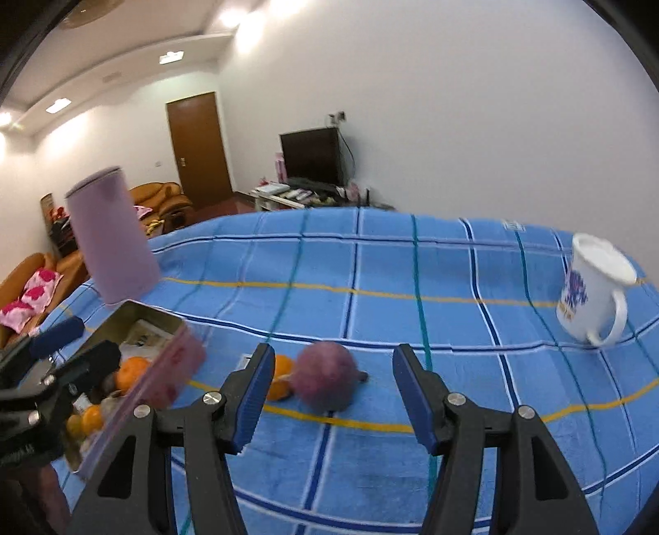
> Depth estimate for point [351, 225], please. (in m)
Around 0.34 meters.
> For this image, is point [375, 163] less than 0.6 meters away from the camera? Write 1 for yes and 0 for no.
0
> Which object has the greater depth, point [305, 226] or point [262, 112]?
Point [262, 112], I'd say.
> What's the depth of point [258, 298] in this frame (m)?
Estimated at 0.30 meters.
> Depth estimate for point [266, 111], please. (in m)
Point [266, 111] sits about 2.20 meters away.
